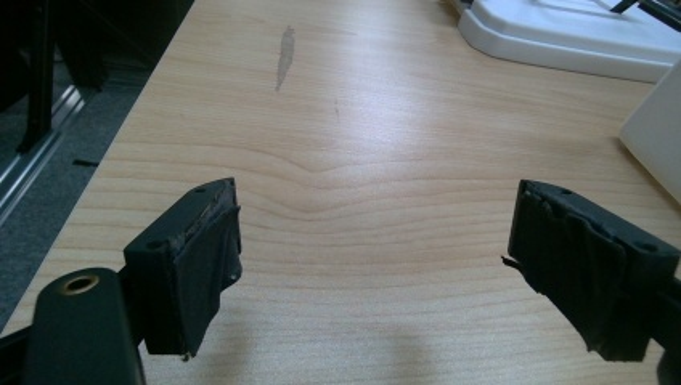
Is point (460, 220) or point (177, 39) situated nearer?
point (460, 220)

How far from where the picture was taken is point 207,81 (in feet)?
0.641

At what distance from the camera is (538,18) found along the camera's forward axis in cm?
29.2

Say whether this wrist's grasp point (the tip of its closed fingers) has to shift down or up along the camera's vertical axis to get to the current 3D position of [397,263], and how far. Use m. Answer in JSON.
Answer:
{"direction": "down", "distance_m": 0.026}

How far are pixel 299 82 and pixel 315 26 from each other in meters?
0.084

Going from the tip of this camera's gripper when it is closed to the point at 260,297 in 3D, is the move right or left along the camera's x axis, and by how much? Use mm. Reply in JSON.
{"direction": "left", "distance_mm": 37}

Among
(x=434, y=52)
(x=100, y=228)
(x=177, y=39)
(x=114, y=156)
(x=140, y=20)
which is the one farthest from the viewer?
(x=140, y=20)

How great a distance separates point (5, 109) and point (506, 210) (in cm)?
147.6

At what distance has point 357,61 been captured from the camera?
0.241 m

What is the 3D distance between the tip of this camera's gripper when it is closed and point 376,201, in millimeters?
45

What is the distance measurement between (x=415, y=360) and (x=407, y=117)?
5.35 inches

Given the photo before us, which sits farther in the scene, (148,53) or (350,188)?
(148,53)

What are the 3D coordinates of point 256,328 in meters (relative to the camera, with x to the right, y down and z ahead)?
(-0.027, 0.043, 0.110)

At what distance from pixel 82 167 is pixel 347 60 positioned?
1074 mm

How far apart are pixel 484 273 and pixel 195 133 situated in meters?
0.142

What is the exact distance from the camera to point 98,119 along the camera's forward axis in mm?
1151

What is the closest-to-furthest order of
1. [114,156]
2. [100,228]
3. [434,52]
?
[100,228], [114,156], [434,52]

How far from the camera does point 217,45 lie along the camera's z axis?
0.733 ft

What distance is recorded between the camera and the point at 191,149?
157 millimetres

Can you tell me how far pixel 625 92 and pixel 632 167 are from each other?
0.119 meters

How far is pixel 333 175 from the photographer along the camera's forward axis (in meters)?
0.162

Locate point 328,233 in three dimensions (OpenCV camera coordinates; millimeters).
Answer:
(-5, 16, 139)

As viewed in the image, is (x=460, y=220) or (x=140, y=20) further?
(x=140, y=20)

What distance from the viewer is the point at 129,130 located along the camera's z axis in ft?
0.521

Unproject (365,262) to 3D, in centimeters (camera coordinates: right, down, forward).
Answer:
(0.9, 2.7, 13.3)

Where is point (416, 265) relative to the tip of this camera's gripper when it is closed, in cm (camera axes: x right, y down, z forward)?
(2.0, 2.6, 2.4)

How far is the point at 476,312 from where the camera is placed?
0.127 metres
